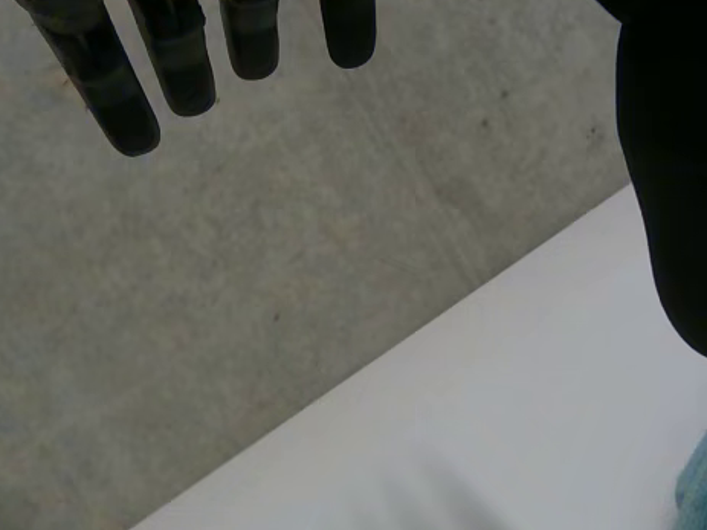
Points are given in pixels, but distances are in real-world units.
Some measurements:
Any idea how far the point at column 460, row 34 is from the point at column 144, row 167? Tell me briefly.
Roughly 14.1 in in a straight line.
Along the viewing direction, how far away is the point at column 397, row 16? Tell me briefly.
Approximately 25.0 in.
Judging from the image, how far is the point at column 104, row 223 from the point at column 397, row 16? Tell me briefly.
About 14.4 in apart.
Can you tell me which is farther away, the point at column 668, row 426 or the point at column 466, row 40? Answer in a sentence.
The point at column 466, row 40 is more distant.
